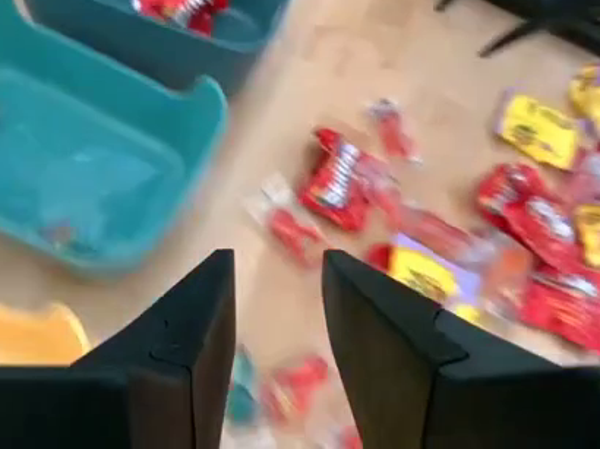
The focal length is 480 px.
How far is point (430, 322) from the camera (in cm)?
7.0
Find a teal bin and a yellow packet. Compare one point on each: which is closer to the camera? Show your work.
Teal bin: at (18, 126), depth: about 33.7 cm
Yellow packet: at (534, 127), depth: about 46.0 cm
Compare the depths: 33.7 < 46.0
Closer to the camera: teal bin
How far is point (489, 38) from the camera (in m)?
0.529
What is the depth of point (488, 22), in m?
0.543
